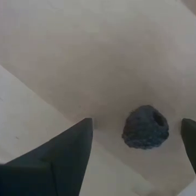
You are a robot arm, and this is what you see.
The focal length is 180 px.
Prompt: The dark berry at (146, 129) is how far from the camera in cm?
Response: Roughly 10 cm.

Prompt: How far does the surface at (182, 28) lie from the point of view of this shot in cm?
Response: It's roughly 9 cm from the lens.

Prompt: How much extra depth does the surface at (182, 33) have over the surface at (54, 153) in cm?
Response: Roughly 3 cm farther from the camera.

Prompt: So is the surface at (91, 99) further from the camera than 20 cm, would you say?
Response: No

